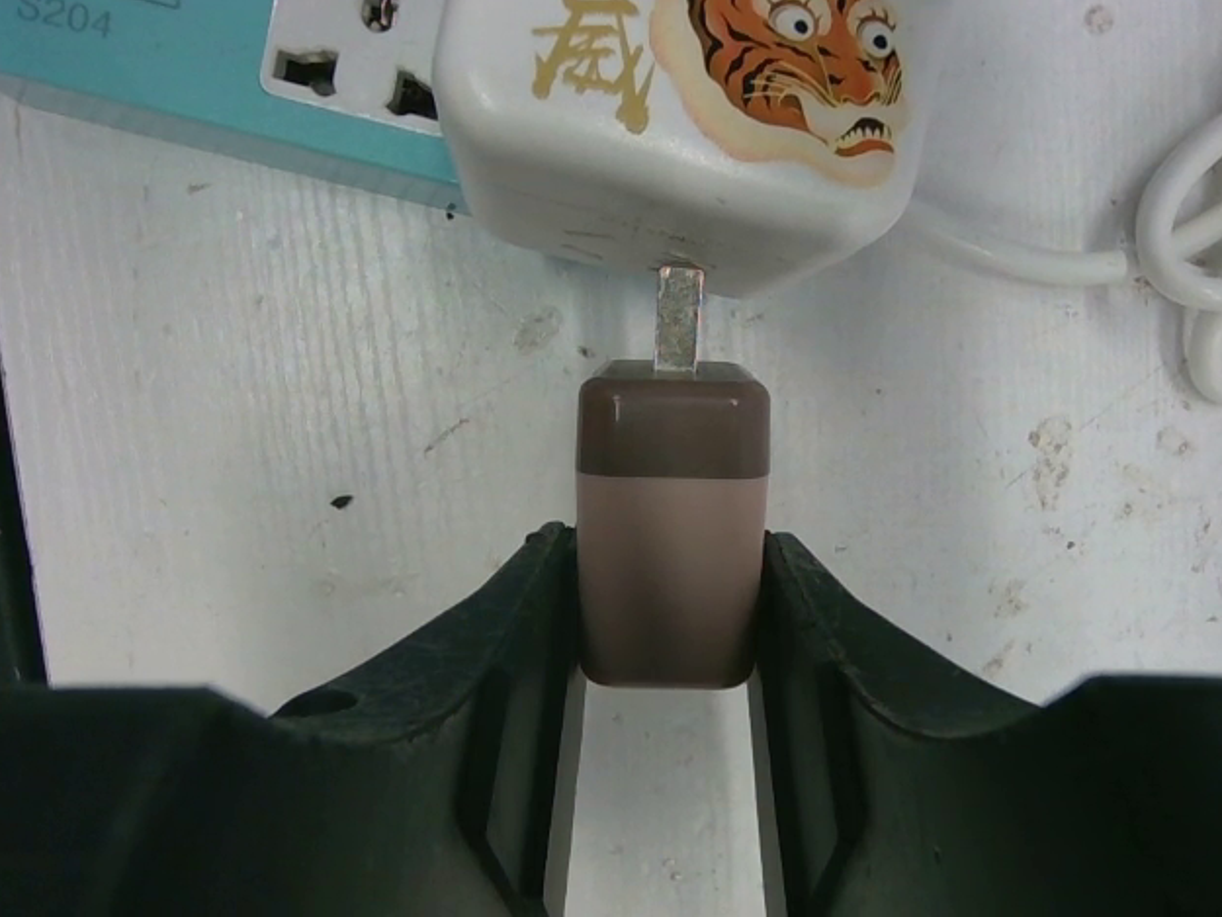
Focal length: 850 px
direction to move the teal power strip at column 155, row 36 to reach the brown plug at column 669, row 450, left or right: right
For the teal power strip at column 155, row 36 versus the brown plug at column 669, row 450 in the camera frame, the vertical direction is up.
